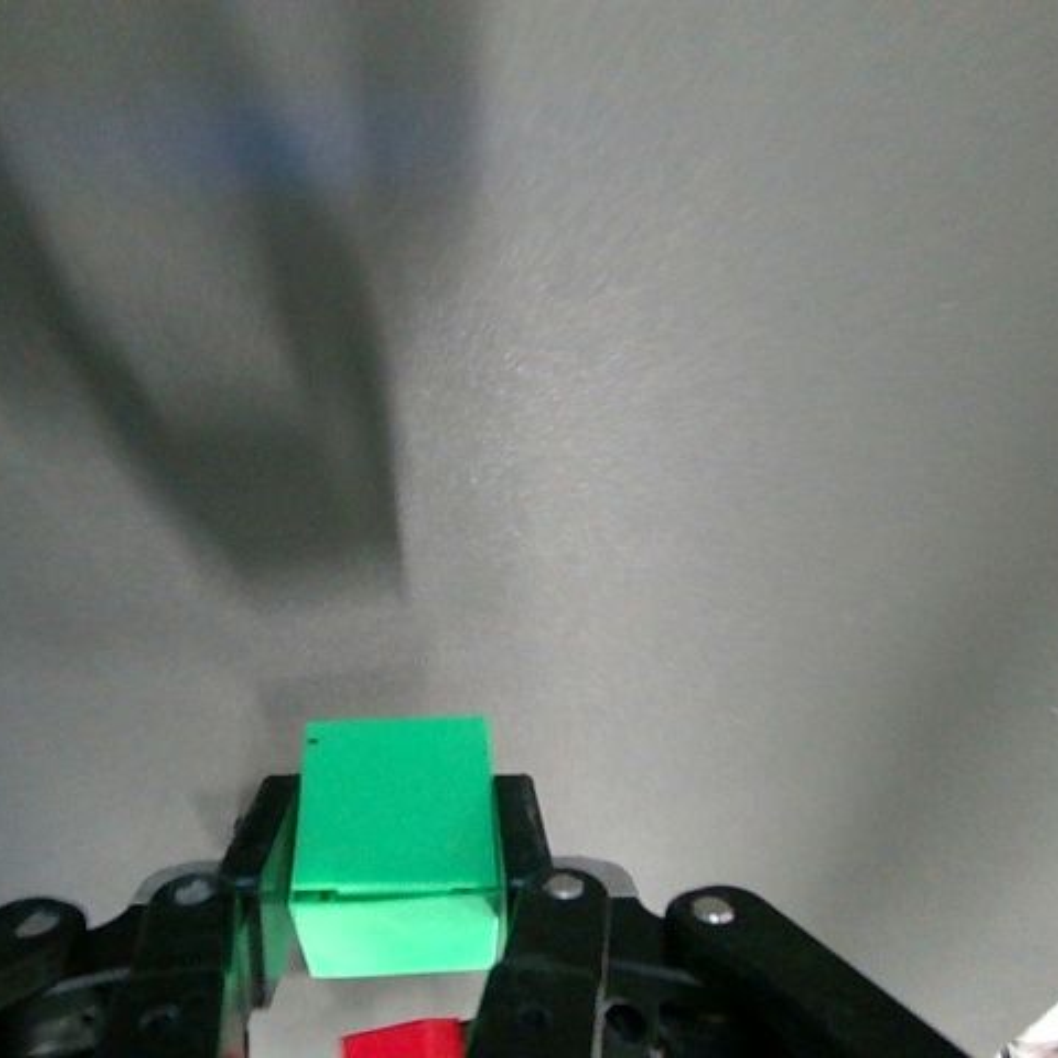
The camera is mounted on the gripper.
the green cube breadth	0.033 m.
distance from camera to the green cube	0.132 m.
